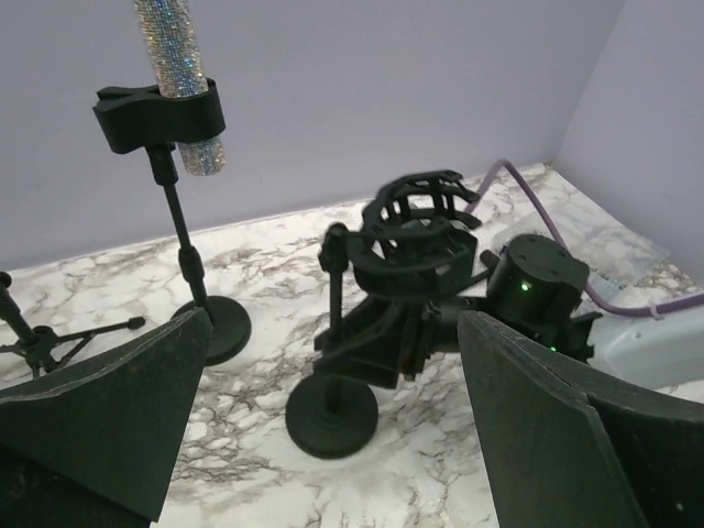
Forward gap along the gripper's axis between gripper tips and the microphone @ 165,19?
Around 265 millimeters to go.
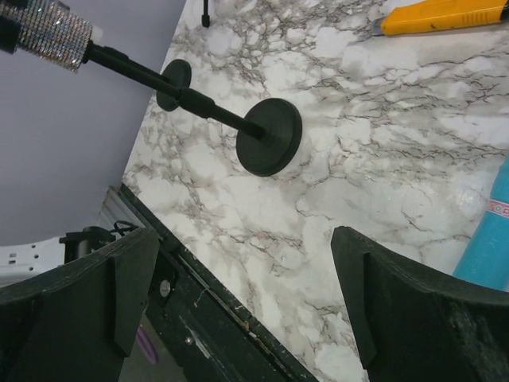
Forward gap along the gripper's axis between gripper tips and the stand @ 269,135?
Around 245 millimeters to go.
